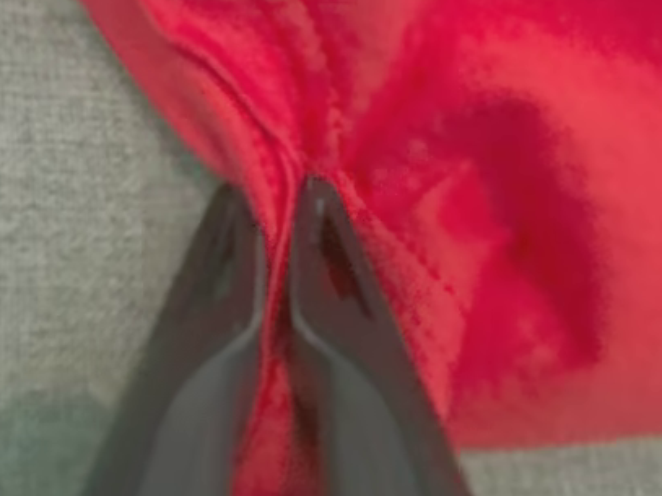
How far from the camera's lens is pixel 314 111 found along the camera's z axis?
0.305 feet

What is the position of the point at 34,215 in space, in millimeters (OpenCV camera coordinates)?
(-33, -4, 85)

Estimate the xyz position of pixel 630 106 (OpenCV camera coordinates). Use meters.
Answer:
(0.037, -0.018, 0.099)

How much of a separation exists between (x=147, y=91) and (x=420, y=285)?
3.9 cm

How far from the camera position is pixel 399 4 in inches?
3.64

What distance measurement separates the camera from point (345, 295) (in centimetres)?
8.3

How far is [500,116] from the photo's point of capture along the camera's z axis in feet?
0.313

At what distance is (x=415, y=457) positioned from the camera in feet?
0.225

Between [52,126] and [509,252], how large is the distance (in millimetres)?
56

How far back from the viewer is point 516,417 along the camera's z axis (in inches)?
3.80

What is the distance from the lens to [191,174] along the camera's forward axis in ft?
0.303

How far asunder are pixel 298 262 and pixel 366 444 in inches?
0.85

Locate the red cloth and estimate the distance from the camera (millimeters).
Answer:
(513,88), 95 millimeters

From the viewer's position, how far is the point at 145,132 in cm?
9.1

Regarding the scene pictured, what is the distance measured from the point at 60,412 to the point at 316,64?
4.8 cm
